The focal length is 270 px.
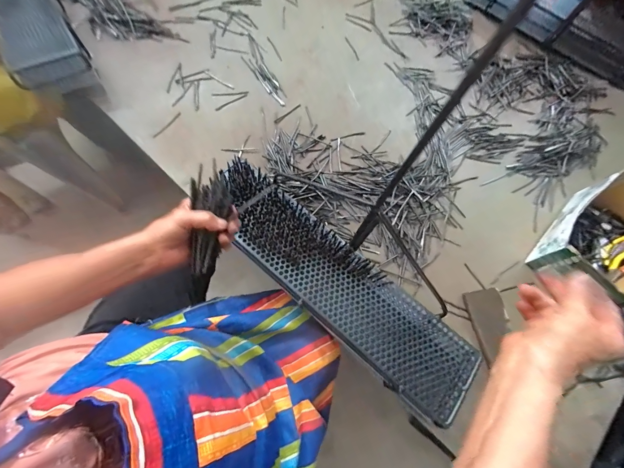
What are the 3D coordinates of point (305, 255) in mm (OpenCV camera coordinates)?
(-13, 41, 521)

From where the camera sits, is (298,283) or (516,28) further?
(516,28)

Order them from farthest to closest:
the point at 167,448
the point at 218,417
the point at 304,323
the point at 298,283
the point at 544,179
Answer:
the point at 544,179 > the point at 304,323 > the point at 298,283 > the point at 218,417 > the point at 167,448

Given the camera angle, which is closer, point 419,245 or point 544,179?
point 419,245

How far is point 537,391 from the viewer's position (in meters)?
0.238

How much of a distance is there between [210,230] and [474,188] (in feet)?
2.210

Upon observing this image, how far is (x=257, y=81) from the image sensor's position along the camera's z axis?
30.38 inches

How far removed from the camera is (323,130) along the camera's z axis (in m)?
0.715

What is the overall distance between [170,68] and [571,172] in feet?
3.757

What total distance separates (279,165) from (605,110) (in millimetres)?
977

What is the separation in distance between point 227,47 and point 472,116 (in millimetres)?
742

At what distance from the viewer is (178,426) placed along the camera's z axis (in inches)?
7.99

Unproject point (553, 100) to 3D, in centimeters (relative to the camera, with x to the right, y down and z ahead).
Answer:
(71.8, -39.6, 80.7)

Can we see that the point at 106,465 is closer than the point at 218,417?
Yes

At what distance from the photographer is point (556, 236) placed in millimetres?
592

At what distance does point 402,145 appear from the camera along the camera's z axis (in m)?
0.732

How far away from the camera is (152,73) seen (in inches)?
30.86

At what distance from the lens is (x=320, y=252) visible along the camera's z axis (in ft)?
1.727

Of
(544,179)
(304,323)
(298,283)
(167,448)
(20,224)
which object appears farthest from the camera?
(20,224)

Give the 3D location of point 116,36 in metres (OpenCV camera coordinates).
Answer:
(-0.566, -0.571, 0.788)

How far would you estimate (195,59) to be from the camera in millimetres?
783

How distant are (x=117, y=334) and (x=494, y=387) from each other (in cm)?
39.4

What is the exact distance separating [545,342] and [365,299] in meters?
0.279
